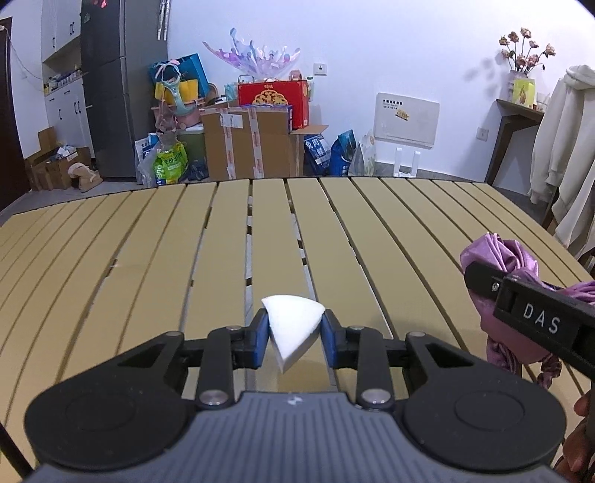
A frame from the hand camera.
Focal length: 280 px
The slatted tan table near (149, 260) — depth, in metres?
0.294 metres.
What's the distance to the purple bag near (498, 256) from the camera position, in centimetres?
14.6 centimetres.
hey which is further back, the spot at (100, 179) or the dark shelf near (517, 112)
The spot at (100, 179).
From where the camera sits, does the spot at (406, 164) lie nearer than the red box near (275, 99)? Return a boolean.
False
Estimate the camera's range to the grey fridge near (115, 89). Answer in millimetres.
1403 millimetres.
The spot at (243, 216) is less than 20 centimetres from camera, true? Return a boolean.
False
